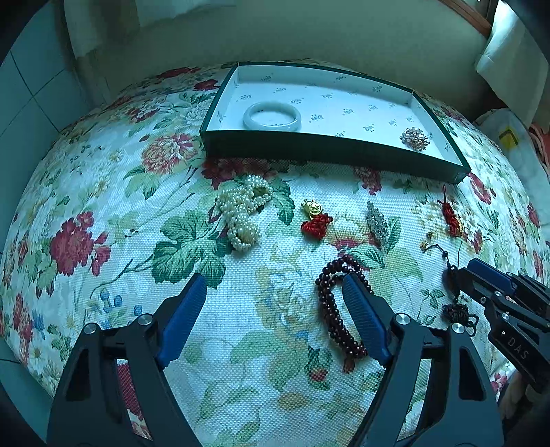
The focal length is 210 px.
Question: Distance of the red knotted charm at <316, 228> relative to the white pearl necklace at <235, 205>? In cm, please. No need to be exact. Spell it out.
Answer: Six centimetres.

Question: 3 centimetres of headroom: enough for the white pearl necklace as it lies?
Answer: Yes.

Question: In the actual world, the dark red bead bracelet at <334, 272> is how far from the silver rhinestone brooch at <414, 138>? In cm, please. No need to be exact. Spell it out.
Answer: Twenty-two centimetres.

